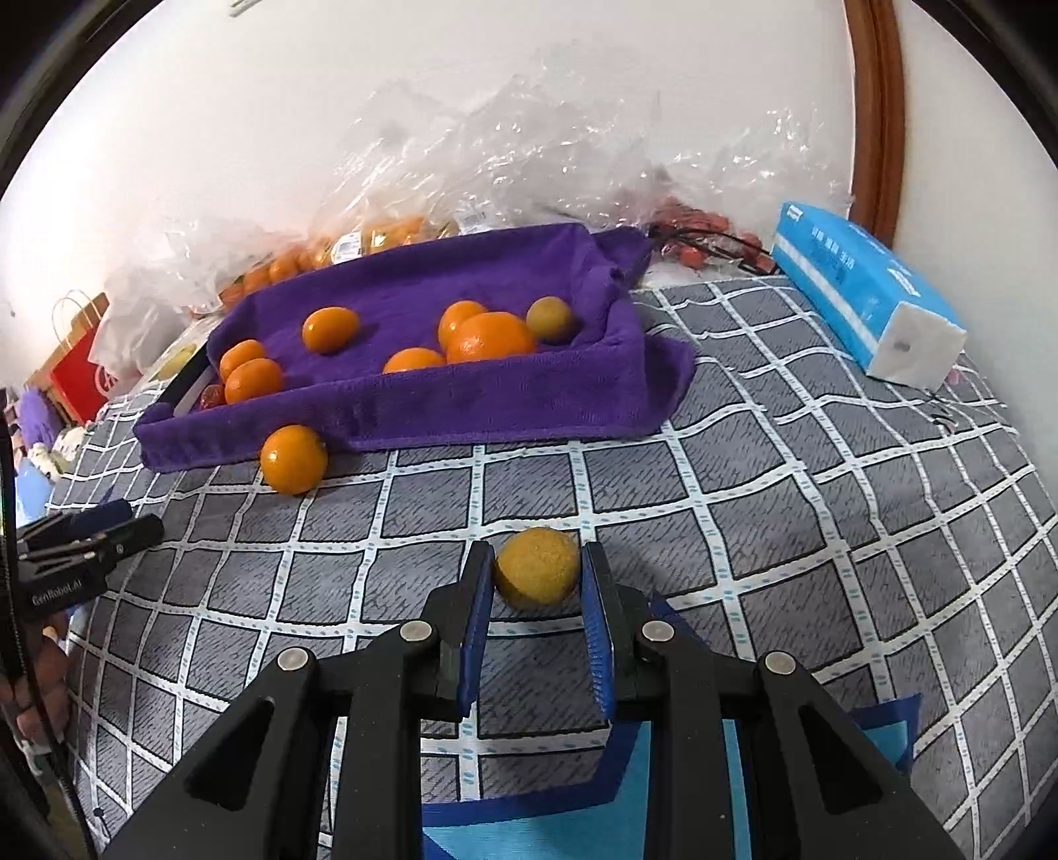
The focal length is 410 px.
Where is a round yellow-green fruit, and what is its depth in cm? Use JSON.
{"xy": [537, 565], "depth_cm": 10.6}
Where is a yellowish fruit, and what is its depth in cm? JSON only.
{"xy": [553, 323], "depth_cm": 21.2}
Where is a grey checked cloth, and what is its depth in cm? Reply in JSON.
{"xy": [802, 509], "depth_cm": 12.4}
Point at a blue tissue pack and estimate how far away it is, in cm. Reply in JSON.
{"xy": [843, 279], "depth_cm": 18.3}
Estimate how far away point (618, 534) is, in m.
0.140
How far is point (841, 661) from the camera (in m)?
0.088
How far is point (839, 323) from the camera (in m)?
0.195
